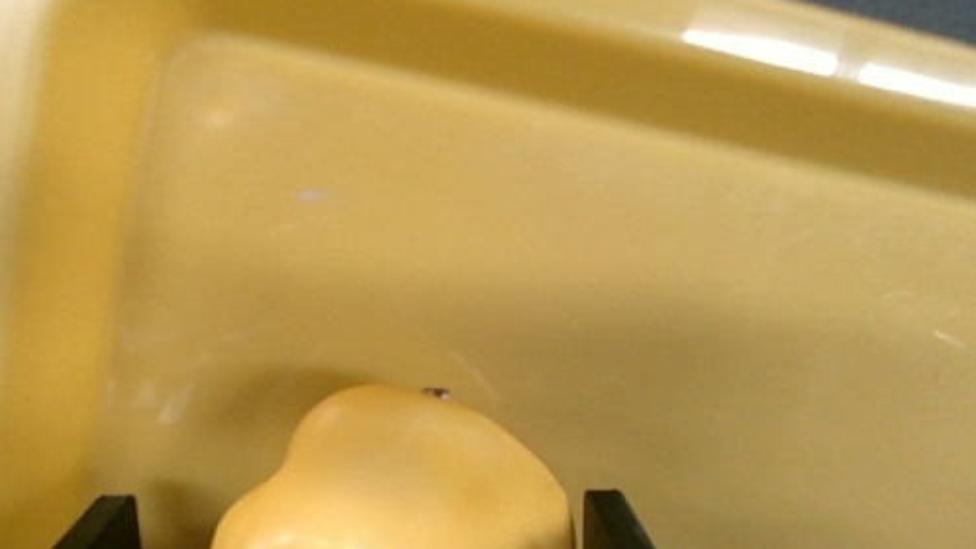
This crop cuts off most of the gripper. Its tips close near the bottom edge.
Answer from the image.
You point straight at the orange-yellow tray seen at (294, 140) after moving 1.4 cm left and 8.6 cm up.
The camera depth at the orange-yellow tray is 15.8 cm.
